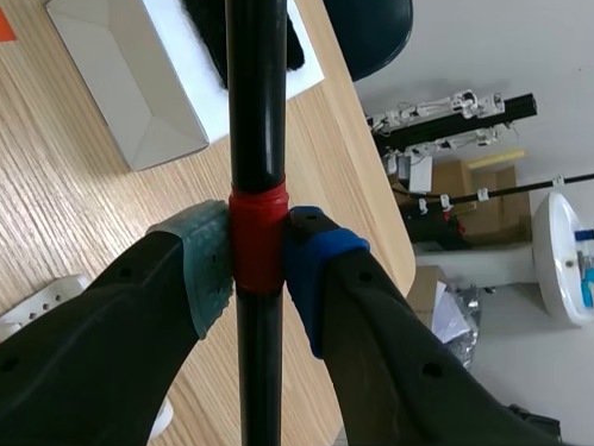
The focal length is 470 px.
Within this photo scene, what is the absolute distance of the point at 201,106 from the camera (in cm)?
26.6

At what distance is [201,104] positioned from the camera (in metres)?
0.266

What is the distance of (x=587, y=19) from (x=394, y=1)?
121.1 centimetres

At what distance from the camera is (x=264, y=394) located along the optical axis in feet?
0.420

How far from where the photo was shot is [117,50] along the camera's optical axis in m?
0.268

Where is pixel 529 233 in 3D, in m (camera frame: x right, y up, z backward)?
(1.093, -0.051, -2.173)

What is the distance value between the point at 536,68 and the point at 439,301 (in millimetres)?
1020

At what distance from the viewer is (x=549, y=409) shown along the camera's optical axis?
2084 mm

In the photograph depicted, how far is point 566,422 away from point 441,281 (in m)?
0.810

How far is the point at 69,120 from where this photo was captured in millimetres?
284

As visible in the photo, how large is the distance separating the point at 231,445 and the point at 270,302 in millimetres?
287

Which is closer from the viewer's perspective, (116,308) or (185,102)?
(116,308)

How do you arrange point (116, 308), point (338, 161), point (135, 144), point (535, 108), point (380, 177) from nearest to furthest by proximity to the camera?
point (116, 308) → point (135, 144) → point (338, 161) → point (380, 177) → point (535, 108)

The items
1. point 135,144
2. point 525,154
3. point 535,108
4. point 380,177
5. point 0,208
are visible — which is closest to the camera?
point 0,208

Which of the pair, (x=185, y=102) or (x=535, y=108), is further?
(x=535, y=108)

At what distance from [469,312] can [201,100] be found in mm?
2098

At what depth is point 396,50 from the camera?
1.958ft

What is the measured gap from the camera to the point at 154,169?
33.0 centimetres

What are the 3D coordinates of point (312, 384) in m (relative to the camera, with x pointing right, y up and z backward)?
(0.015, -0.154, -0.447)

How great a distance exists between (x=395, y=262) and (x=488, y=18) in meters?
1.221

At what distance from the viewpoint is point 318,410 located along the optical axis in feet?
1.475

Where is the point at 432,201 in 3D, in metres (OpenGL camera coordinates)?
(0.548, 0.087, -1.875)
